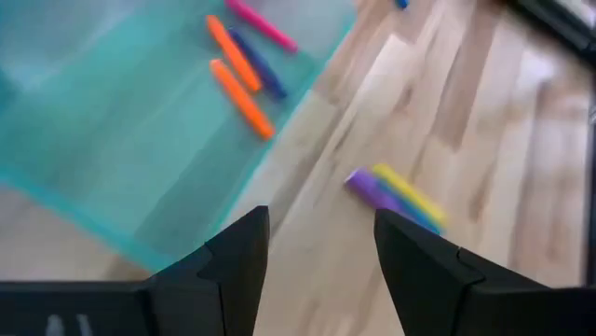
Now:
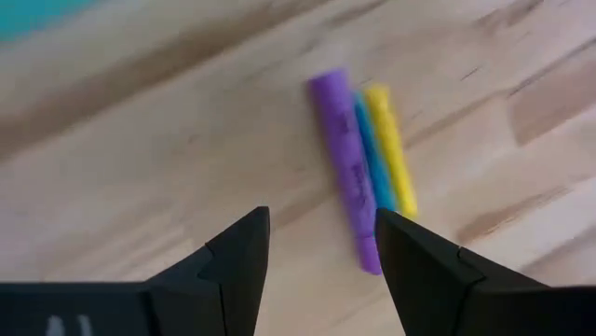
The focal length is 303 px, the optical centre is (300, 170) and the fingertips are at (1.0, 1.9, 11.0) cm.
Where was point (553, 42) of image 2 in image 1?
[430, 99]
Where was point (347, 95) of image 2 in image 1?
[369, 179]
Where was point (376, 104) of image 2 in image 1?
[383, 173]
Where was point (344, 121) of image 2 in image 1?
[376, 193]
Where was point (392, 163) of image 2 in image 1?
[412, 198]
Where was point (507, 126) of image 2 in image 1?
[444, 146]
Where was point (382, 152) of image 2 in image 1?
[404, 195]
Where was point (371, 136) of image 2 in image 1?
[393, 191]
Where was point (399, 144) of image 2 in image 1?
[407, 186]
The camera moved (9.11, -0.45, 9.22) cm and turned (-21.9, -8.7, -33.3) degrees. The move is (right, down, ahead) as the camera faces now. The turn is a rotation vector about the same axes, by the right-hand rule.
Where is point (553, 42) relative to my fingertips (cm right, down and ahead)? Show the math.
Same point in image 1: (430, 99)
Lens distortion: small
Without the rotation = (430, 99) rotated by (21.9, 8.7, 33.3) degrees = (568, 78)
Parallax in y = 78 - 42 = 36 px
Pixels from centre = 78 - 170 = -92 px
Depth = (focal length · move down - pixels from centre · move ahead) / parallax = (303 · (-0.45) - (-92) · 9.22) / 36 = (-136.35 - (-848.24)) / 36 = 711.89 / 36 = 19.8 cm
Right of the camera ≈ 16.8 cm
Down from the camera ≈ -8.5 cm
Offset = (right, down, depth) - fingertips = (16.8, -8.5, 19.8) - (1.0, 1.9, 11.0) = (15.8, -10.4, 8.8) cm
Would the fingertips close on that exact spot? no
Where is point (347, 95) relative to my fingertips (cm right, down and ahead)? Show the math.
Same point in image 1: (369, 179)
Lens distortion: small
Without the rotation = (369, 179) rotated by (21.9, 8.7, 33.3) degrees = (438, 118)
Parallax in x = 438 - 347 = 91 px
Pixels from centre = 438 - 300 = 138 px
Depth = (focal length · move right - pixels from centre · move ahead) / parallax = (303 · 9.11 - 138 · 9.22) / 91 = (2760.33 - 1272.36) / 91 = 1487.97 / 91 = 16.4 cm
Right of the camera = (x - centre x) · depth / focal length = (347 - 300) · 16.4 / 303 = 2.5 cm
Down from the camera = (y - centre y) · depth / focal length = (95 - 170) · 16.4 / 303 = -4.1 cm
Offset = (right, down, depth) - fingertips = (2.5, -4.1, 16.4) - (1.0, 1.9, 11.0) = (1.5, -6.0, 5.4) cm
Would the fingertips close on that exact spot? no
